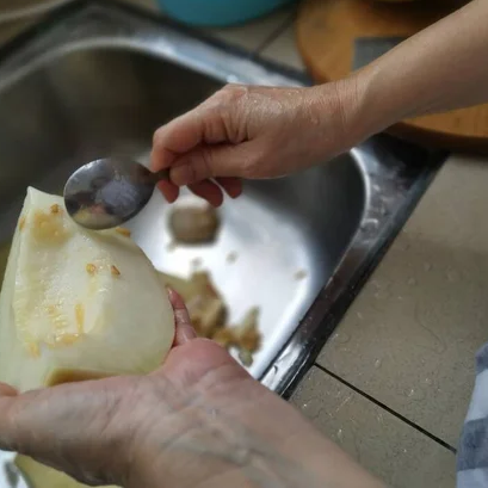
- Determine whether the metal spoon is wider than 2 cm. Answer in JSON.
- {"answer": true}
